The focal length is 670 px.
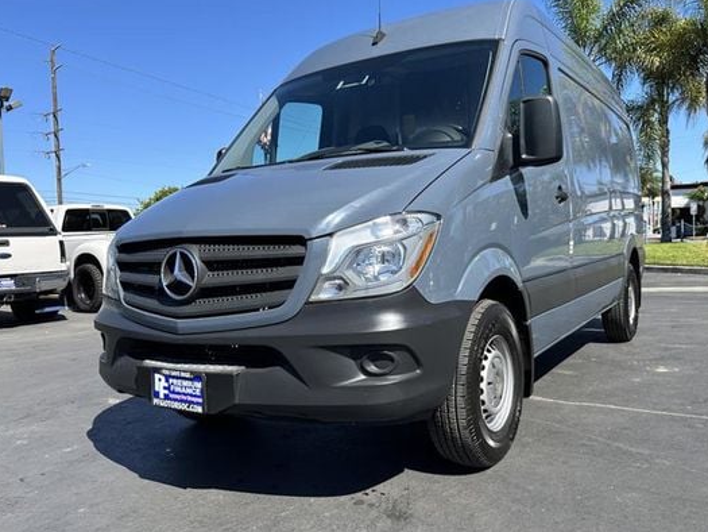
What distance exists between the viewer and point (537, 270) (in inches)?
159

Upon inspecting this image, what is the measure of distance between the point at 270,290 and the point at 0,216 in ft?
27.3

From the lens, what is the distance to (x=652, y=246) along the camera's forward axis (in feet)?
67.1

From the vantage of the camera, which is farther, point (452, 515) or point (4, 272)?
point (4, 272)

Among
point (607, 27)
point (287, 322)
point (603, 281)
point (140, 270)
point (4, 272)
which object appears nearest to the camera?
point (287, 322)

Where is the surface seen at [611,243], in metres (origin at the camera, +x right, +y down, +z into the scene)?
(2.34, -0.20, 5.99)

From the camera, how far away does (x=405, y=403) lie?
2823 millimetres

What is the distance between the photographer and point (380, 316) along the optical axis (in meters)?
2.77

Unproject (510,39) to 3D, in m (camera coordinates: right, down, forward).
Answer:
(0.94, -1.36, 3.99)

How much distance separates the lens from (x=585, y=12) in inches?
857

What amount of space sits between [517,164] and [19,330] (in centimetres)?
863

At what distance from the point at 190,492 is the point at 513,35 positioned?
125 inches

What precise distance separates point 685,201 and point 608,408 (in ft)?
176

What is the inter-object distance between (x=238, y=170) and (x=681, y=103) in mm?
22300

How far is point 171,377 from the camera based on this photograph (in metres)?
3.15

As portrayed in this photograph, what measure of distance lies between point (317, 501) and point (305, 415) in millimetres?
603

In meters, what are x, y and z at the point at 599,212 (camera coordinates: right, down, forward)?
(2.07, -0.45, 5.55)

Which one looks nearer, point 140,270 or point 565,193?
point 140,270

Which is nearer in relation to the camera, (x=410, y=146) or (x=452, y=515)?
(x=452, y=515)

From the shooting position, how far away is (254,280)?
2949mm

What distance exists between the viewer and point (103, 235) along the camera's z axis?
12337mm

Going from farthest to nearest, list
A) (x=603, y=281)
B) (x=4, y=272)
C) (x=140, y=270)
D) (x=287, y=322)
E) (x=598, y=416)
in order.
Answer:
(x=4, y=272), (x=603, y=281), (x=598, y=416), (x=140, y=270), (x=287, y=322)

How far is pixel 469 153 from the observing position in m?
3.40
